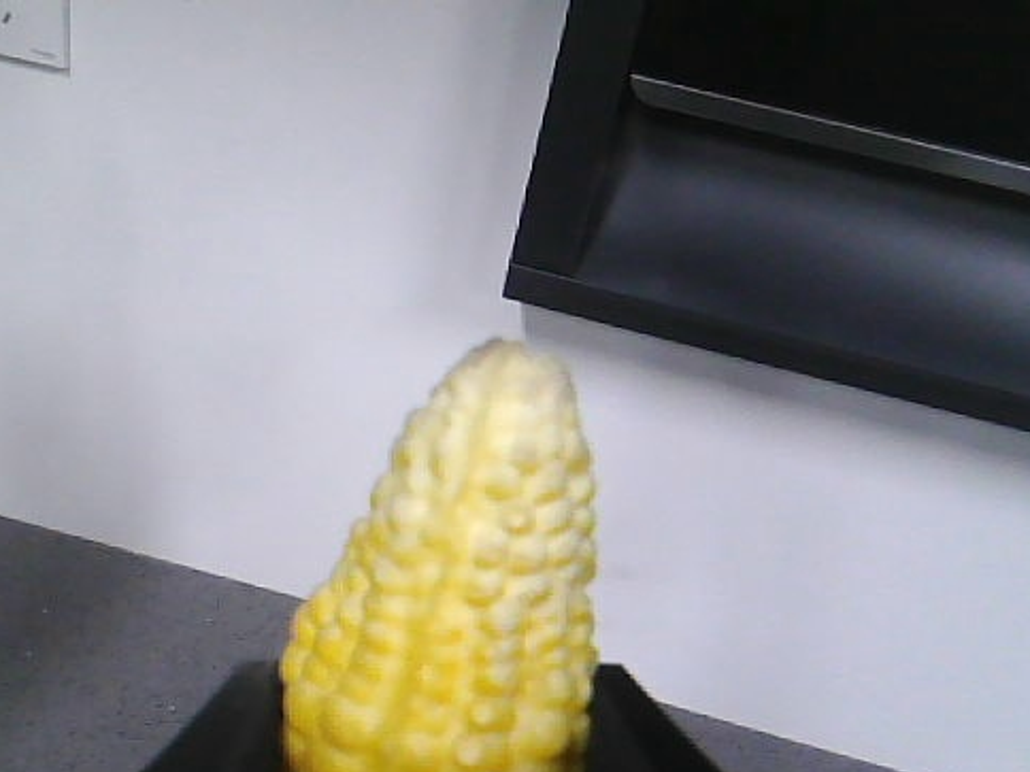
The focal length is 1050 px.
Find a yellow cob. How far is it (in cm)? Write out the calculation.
Pixel: (441, 658)
Opposite edges: (284, 676), (590, 690)
Size in pixels = sqrt((590 - 284)^2 + (690 - 676)^2) = 306 px
Real size ≈ 3.2 cm
Depth = focal length * real size / size in pixels = 1050 * 3.2 / 306 = 11.0 cm
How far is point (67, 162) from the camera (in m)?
0.677
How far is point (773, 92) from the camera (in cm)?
54.6
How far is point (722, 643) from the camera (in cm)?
76.1
